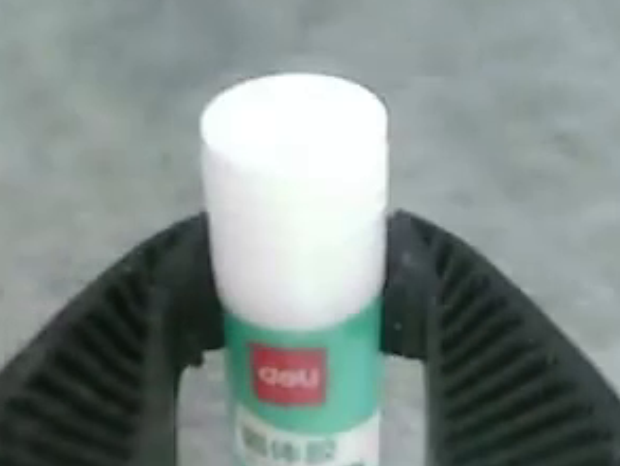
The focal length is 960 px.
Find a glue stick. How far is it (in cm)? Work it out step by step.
Location: (295, 142)
Edge pixels: (227, 362), (379, 362)
Apparent size = 379 − 227 = 152 px
Actual size ≈ 2.0 cm
Depth = focal length × actual size / apparent size = 960 × 2.0 / 152 = 12.6 cm
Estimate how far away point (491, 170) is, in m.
0.19
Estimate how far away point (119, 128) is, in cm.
18.3
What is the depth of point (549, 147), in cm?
18.6
